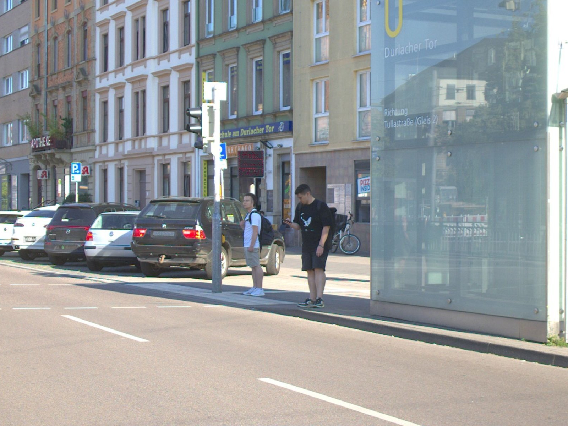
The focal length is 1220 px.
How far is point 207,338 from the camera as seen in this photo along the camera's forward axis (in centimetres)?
1360

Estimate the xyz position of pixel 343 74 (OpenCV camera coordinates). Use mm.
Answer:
(1972, -4557, 40225)

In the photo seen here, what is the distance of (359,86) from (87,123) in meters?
30.5

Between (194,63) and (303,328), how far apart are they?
38.2 metres

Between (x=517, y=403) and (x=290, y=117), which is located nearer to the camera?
(x=517, y=403)

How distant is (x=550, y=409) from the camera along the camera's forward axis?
9.25 metres

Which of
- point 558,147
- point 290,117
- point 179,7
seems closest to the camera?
point 558,147

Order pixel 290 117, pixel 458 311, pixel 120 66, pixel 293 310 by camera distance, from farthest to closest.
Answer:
pixel 120 66
pixel 290 117
pixel 293 310
pixel 458 311

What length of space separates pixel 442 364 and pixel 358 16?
1127 inches

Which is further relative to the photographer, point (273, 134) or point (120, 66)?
point (120, 66)

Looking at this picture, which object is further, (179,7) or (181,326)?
(179,7)

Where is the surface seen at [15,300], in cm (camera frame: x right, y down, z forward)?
(-398, 130, 1802)

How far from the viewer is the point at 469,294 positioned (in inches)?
546

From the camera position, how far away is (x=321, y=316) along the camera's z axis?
52.3ft

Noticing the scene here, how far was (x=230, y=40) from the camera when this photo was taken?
161 feet

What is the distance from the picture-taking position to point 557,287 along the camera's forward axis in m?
12.5

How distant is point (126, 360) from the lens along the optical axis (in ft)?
38.1

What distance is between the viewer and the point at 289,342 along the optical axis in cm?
1336

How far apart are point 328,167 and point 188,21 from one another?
542 inches

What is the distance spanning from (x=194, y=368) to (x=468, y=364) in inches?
106

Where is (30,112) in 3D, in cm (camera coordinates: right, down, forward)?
(-1651, -650, 7900)

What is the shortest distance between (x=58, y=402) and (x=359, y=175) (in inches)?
1216

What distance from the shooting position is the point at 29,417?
330 inches
